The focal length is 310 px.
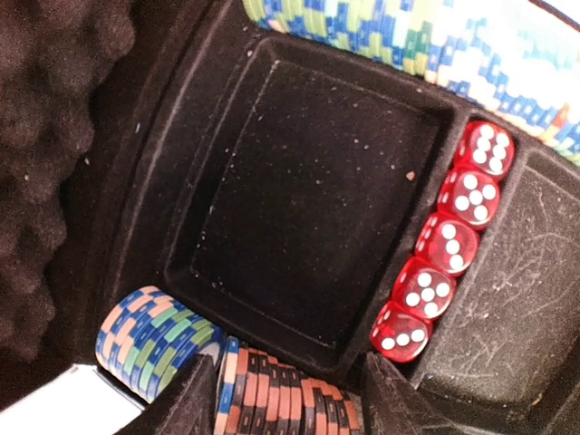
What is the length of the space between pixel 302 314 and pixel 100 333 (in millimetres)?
74

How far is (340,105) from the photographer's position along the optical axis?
0.104 m

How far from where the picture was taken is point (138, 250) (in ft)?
0.305

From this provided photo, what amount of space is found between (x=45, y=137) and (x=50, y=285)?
0.056 metres

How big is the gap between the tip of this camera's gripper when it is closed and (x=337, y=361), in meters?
0.017

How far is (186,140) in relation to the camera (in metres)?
0.092

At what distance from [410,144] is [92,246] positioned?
0.113m

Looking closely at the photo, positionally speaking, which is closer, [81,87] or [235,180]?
[81,87]

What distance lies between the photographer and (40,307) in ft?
0.283

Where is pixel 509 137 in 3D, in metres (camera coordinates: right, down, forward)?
(0.069, -0.024, 0.077)

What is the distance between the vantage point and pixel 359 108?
4.03 inches

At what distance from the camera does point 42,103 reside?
0.209 ft

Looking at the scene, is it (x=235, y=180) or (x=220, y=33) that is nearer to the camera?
(x=220, y=33)

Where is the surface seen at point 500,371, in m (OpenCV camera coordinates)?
(0.084, 0.062, 0.091)

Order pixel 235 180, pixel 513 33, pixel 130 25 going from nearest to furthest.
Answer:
pixel 513 33 → pixel 130 25 → pixel 235 180

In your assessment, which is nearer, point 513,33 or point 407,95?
point 513,33

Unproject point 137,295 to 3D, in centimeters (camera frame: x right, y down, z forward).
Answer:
(-5.2, 2.9, 9.7)

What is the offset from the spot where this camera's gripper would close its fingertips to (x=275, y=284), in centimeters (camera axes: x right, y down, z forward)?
(-0.5, -2.6, 1.7)

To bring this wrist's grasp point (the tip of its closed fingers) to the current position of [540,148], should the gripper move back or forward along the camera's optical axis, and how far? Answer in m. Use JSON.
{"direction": "back", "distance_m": 0.019}

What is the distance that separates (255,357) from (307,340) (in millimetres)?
23

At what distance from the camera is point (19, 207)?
70mm

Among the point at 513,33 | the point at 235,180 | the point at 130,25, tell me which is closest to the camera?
the point at 513,33

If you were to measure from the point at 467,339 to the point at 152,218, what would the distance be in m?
0.119

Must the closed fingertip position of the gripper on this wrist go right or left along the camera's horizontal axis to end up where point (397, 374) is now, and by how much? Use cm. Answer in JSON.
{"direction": "right", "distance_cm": 3.1}

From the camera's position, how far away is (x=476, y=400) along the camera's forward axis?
3.68 inches

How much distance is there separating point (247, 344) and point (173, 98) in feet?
0.271

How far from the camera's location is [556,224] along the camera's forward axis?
8.6 centimetres
